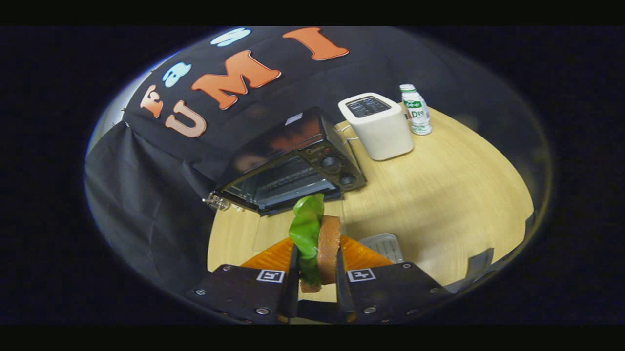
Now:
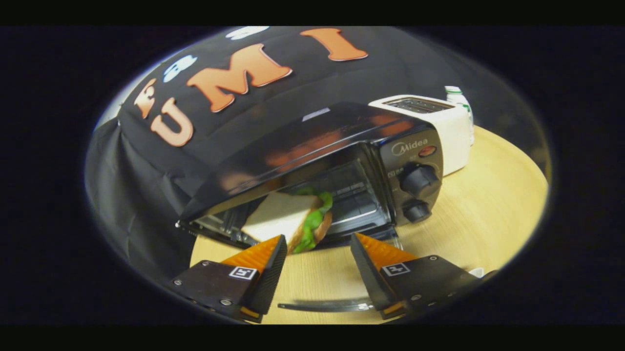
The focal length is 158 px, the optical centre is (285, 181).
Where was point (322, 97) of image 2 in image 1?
[310, 93]
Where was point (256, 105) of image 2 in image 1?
[256, 102]
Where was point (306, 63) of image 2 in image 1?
[292, 67]
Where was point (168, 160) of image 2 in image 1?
[185, 149]
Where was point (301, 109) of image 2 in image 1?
[295, 104]
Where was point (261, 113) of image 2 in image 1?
[260, 108]
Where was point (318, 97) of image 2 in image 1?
[307, 93]
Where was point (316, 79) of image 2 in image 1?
[302, 79]
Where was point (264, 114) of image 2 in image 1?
[263, 109]
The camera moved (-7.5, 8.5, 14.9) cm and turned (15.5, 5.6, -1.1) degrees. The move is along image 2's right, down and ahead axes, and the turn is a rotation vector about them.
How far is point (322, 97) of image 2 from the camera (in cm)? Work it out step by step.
In image 1: (310, 93)
Lens distortion: too large to triangulate
Estimated depth ≈ 41.7 cm
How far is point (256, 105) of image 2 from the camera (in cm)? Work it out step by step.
In image 1: (256, 102)
Lens distortion: too large to triangulate
Estimated depth ≈ 44.4 cm
